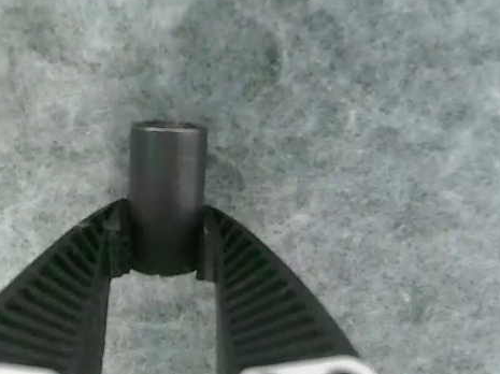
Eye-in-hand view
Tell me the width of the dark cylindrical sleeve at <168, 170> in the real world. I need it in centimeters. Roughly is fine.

2 cm

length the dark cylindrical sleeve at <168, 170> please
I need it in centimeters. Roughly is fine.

4 cm

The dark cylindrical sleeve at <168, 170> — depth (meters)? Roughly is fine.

0.11 m

